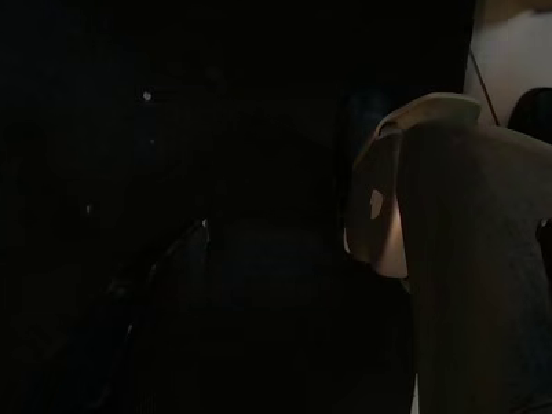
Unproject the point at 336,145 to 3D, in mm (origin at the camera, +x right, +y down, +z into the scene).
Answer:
(69, -69, 615)

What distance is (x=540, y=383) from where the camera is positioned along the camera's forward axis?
0.11m

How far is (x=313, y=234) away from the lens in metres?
0.64

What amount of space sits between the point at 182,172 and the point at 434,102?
367 millimetres

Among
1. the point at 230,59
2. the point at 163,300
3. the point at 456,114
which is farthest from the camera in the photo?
the point at 230,59

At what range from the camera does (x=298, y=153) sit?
61.6cm

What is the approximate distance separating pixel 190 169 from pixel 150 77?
107 mm

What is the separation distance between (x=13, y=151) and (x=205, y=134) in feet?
0.66

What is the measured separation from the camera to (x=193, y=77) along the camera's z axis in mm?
593

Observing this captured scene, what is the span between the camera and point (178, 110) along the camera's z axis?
1.980ft

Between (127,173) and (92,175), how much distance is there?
36 millimetres

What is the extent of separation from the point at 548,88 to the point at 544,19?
0.256 ft

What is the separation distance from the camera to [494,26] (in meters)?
0.59

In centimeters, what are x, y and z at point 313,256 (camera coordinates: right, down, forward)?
(4.4, 5.7, 64.4)

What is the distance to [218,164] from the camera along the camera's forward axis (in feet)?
2.04

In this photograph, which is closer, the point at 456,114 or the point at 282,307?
the point at 456,114

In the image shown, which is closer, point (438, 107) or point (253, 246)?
point (438, 107)

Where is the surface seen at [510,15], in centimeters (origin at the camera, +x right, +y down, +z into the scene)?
(26.4, -21.6, 59.1)

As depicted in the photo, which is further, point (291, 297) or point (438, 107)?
point (291, 297)

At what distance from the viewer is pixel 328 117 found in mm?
609

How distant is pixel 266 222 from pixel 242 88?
151mm

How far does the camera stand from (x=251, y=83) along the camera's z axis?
0.59m

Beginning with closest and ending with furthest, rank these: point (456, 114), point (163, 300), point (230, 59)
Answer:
1. point (163, 300)
2. point (456, 114)
3. point (230, 59)
